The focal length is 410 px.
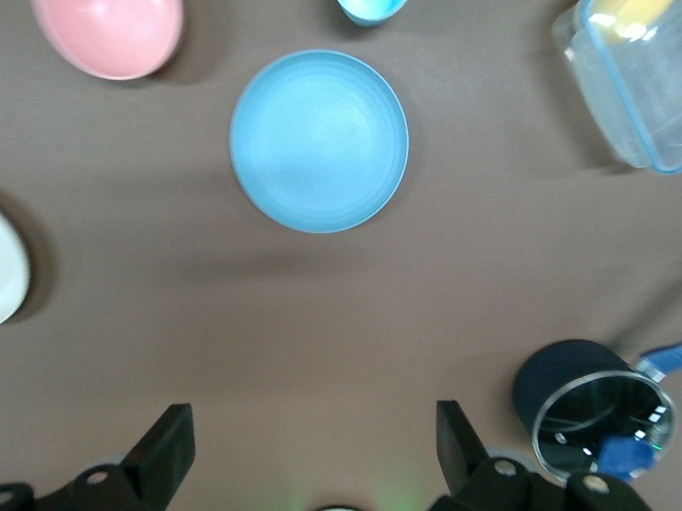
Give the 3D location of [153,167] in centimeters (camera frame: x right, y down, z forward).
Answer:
(-23.0, -10.9, 49.7)

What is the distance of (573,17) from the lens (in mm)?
391

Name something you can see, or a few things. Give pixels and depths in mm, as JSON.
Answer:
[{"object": "blue plate", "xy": [319, 141], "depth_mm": 483}]

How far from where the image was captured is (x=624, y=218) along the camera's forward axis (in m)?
0.506

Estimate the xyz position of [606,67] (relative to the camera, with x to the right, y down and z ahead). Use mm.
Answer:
(247, -178, 383)

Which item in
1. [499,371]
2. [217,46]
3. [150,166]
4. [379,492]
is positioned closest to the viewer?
[217,46]

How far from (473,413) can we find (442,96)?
1.427 feet

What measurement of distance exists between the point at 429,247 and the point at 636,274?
27.1 cm

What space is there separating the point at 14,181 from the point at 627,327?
0.812 m

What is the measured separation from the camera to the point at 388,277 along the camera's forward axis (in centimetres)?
53.4

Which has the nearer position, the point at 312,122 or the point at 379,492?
the point at 312,122

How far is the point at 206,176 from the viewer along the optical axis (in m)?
0.499

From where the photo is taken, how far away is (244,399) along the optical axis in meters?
0.590

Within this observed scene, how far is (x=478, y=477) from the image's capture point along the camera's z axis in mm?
102

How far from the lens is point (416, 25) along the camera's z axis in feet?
1.468

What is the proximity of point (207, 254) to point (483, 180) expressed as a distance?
357mm

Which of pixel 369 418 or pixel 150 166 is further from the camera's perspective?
pixel 369 418

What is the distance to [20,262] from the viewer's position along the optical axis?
507mm
